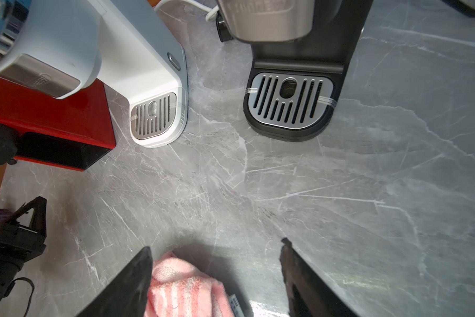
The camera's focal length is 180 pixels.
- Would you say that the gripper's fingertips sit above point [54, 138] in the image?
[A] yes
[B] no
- B
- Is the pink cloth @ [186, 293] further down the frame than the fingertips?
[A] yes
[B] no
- A
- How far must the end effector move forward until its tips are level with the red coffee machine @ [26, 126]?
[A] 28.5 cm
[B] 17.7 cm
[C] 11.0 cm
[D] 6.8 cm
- B
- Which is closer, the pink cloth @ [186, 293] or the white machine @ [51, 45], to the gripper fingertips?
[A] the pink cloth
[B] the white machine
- A
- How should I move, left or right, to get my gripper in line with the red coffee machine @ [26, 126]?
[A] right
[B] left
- B
